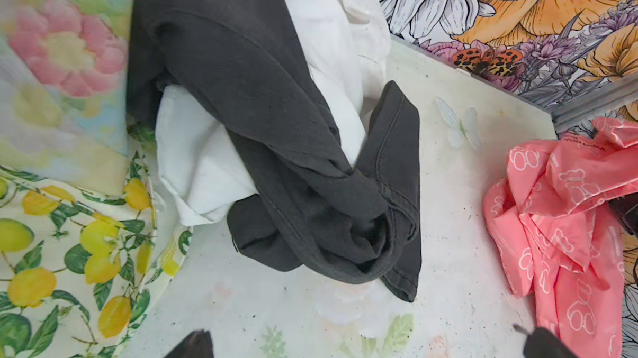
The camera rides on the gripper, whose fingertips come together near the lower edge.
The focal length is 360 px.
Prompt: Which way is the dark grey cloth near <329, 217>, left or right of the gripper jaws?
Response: Looks like left.

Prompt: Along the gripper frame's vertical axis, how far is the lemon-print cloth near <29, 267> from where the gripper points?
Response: It's 7.9 cm down in the gripper's frame.

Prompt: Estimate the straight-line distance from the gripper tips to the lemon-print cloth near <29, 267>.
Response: 25.8 cm from the fingertips.

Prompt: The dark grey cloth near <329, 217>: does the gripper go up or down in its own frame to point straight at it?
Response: It's down in the gripper's frame.

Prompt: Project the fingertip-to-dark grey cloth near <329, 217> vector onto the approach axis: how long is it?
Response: 14.4 cm.

